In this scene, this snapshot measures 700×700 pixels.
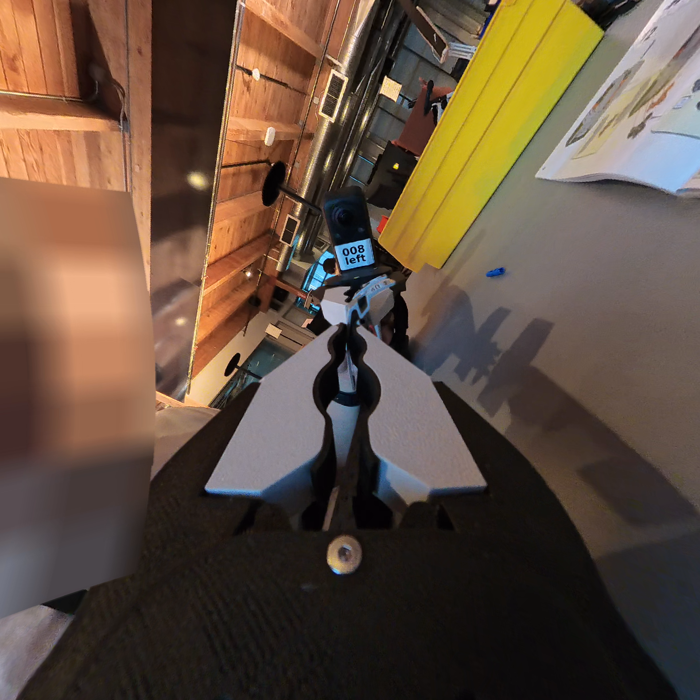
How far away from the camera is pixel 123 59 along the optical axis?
7.516 ft

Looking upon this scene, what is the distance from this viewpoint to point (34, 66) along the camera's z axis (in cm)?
203.7

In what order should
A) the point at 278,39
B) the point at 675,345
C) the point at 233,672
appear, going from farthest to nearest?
1. the point at 278,39
2. the point at 675,345
3. the point at 233,672

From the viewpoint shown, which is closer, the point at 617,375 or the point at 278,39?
the point at 617,375

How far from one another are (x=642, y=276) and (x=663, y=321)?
27 millimetres

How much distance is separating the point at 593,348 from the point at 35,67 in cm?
357.4

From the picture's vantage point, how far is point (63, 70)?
219.4 cm

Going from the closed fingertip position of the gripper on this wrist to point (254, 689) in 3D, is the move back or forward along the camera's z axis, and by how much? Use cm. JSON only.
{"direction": "back", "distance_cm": 11.6}

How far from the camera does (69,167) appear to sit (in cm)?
255.2

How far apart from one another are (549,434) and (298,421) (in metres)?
0.110

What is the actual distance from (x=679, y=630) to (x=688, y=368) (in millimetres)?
69

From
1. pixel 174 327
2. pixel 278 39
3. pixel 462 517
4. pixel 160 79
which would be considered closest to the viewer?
pixel 462 517

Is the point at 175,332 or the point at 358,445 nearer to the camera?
the point at 358,445

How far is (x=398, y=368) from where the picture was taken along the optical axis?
101 mm

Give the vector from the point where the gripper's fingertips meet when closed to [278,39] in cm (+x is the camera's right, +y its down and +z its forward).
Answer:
(-104.6, -452.0, 414.0)

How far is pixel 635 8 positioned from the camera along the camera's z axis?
0.249m

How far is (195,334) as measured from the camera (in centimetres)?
401.9

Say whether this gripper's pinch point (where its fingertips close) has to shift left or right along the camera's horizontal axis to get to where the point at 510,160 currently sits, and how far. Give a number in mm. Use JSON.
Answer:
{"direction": "right", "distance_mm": 191}

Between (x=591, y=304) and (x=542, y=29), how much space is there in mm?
328

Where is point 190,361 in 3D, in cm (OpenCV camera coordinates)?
(-238.0, 17.1, 438.3)

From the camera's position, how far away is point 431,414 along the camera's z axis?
83mm

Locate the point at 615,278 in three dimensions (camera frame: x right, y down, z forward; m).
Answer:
(0.119, -0.032, 0.132)

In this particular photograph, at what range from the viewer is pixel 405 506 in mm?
69

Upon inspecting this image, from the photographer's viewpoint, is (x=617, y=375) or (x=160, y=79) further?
(x=160, y=79)

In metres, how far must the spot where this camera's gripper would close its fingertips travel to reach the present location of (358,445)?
0.203

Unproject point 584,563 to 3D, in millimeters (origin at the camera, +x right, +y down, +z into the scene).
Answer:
(42, 38, 52)
